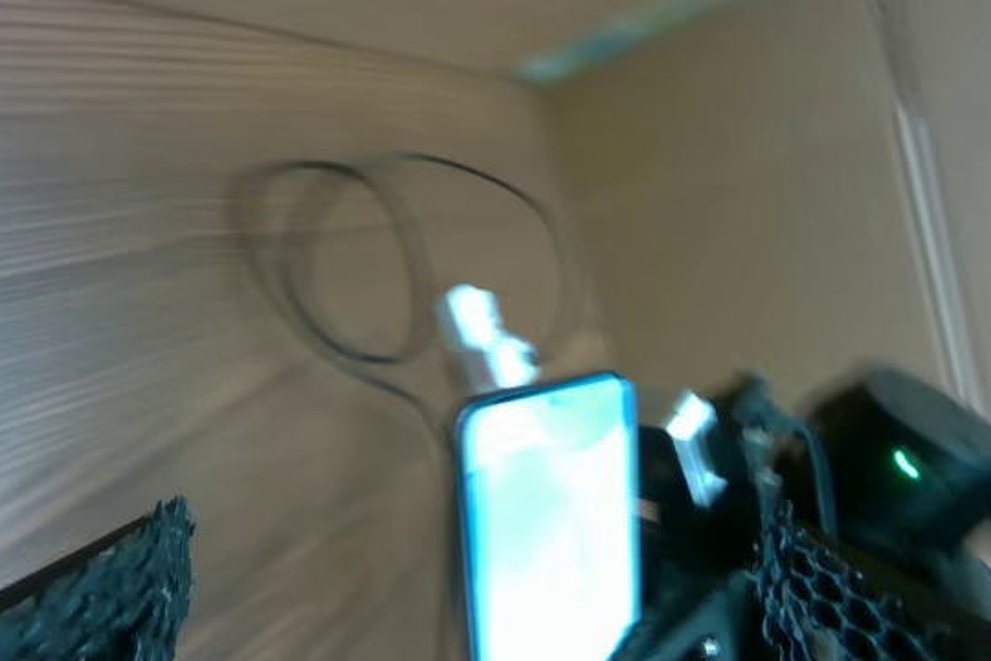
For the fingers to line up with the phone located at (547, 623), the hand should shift 2.0 cm right.
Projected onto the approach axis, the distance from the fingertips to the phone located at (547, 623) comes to 4.9 cm.
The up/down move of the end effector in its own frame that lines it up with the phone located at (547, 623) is 8.2 cm down.
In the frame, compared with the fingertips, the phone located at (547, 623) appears lower.
